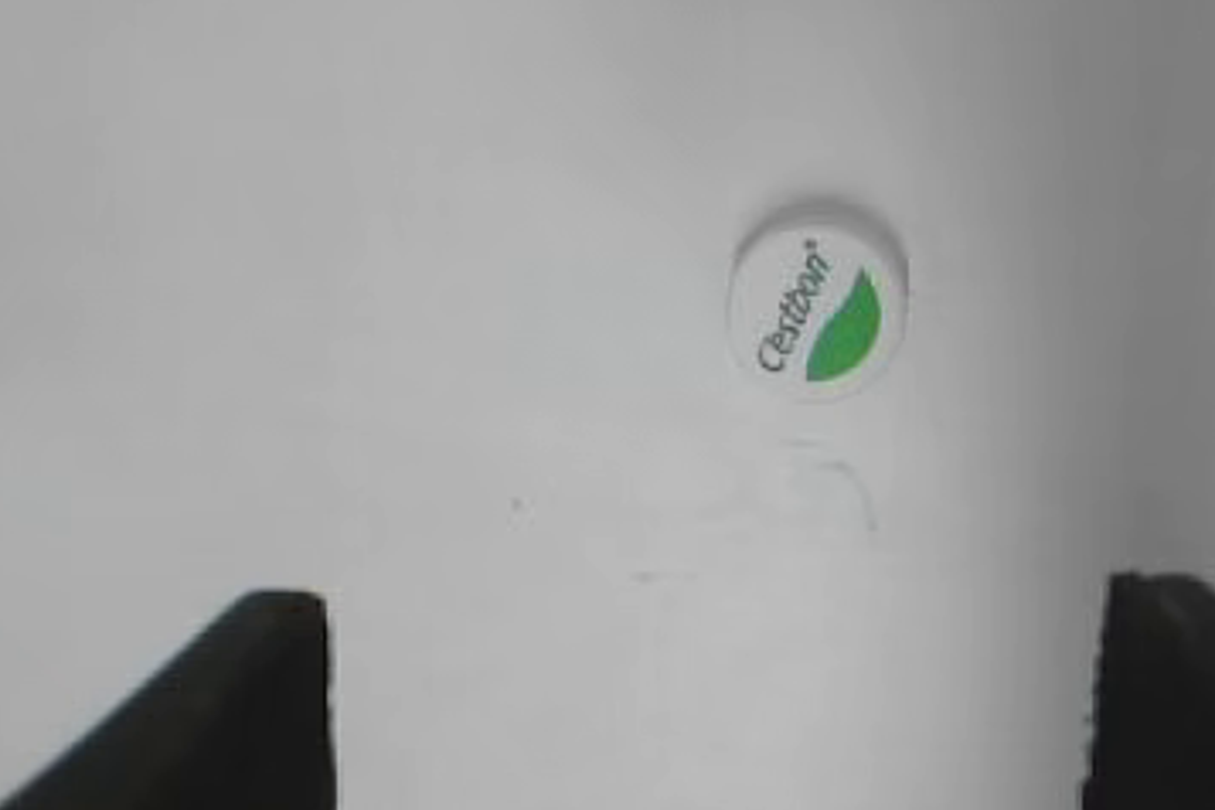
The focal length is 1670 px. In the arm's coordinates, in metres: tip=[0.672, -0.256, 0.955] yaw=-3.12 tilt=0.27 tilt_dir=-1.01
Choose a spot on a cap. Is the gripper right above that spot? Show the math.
Cap: pixel (815, 308)
Going straight down, the gripper lands at: (833, 322)
Gap right in the image ≈ -0.004 m
Gap up in the image ≈ 0.003 m
Image right, in the arm's axes = (cos(yaw), sin(yaw)) = (cos(-3.12), sin(-3.12)) = (-1.000, -0.022)
Image up, in the arm's axes = (-sin(yaw), cos(yaw)) = (0.022, -1.000)
Move = gap right * image right + gap up * image up = -0.004 * (-1.000, -0.022) + 0.003 * (0.022, -1.000) = (0.004, -0.003) m
Goal = tip + move = (0.672, -0.256) + (0.004, -0.003) = (0.676, -0.259) m
Length of the move = sqrt(0.004^2 + (-0.003)^2) = 0.005 m
Lined up (within 0.02 m)? 0.005 < 0.02, so yes
